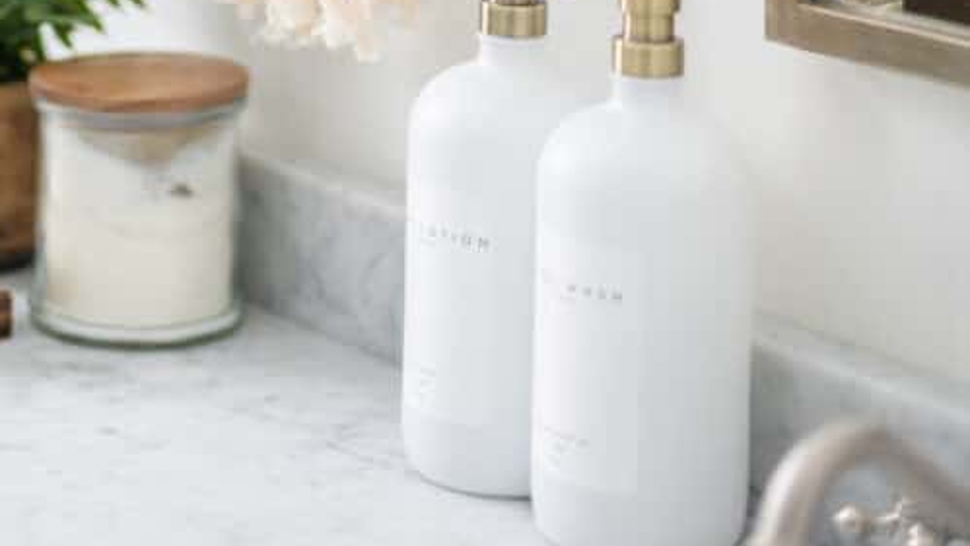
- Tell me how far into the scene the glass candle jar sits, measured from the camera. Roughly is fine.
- About 6 feet
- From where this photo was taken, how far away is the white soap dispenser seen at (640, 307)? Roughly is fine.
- About 5 feet
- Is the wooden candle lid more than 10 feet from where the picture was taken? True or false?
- False
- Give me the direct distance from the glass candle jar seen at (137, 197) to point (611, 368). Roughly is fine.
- About 1 foot
